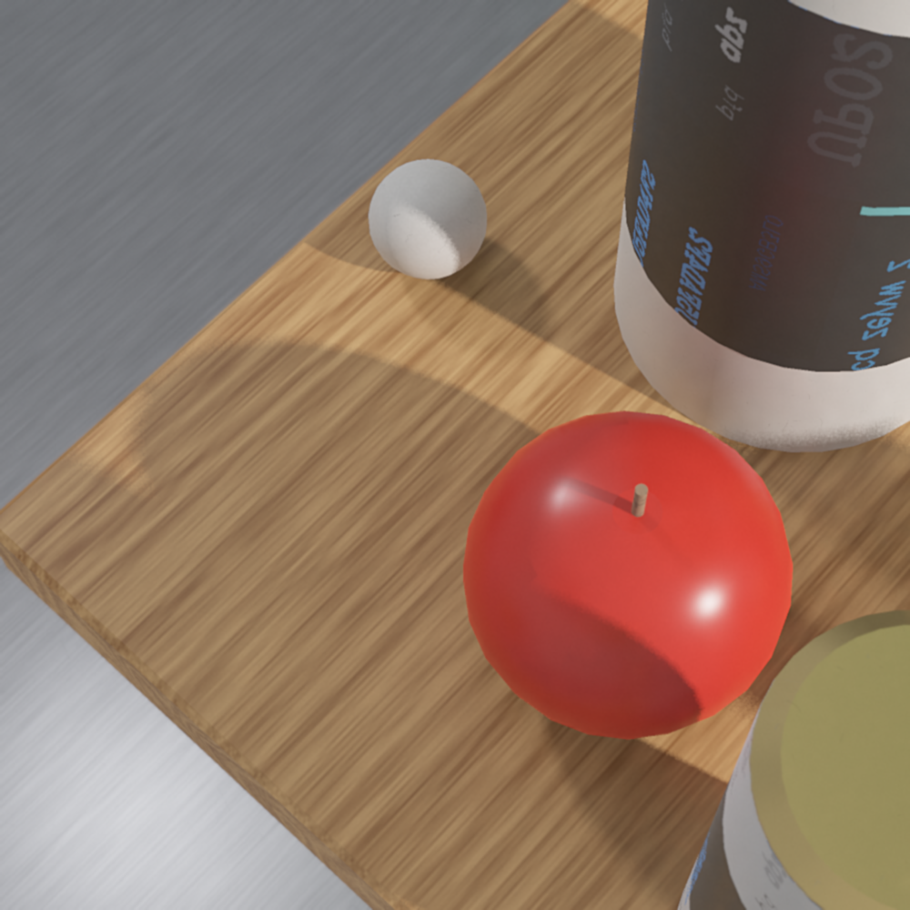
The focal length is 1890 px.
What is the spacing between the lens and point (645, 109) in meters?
0.39

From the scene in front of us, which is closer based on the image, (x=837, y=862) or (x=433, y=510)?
(x=837, y=862)

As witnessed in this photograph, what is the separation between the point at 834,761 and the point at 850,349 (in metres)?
0.15

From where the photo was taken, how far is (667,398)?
45.8cm

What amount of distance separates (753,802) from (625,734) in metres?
0.11

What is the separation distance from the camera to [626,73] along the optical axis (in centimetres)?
50.3

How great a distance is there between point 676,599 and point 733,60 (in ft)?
0.34

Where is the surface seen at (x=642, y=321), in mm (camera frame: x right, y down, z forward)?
(44, -31, 445)

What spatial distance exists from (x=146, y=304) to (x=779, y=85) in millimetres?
1264

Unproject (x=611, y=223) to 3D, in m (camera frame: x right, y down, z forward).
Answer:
(0.040, -0.059, 0.482)

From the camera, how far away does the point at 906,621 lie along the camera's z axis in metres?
0.29

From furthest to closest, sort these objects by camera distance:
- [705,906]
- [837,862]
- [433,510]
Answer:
[433,510]
[705,906]
[837,862]

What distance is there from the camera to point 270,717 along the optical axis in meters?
0.42

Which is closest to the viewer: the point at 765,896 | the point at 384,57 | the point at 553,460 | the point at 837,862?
the point at 837,862

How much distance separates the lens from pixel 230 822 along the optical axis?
1366 mm

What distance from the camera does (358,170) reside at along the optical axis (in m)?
1.61

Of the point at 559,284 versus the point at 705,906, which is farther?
the point at 559,284

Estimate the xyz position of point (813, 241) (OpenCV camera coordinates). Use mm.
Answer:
(71, -42, 372)

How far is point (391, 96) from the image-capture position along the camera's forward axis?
1.65 m

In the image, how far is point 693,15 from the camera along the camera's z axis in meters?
0.34

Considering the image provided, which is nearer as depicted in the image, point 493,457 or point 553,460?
point 553,460

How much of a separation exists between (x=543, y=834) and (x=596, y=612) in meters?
0.07

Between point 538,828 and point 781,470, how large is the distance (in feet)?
0.34
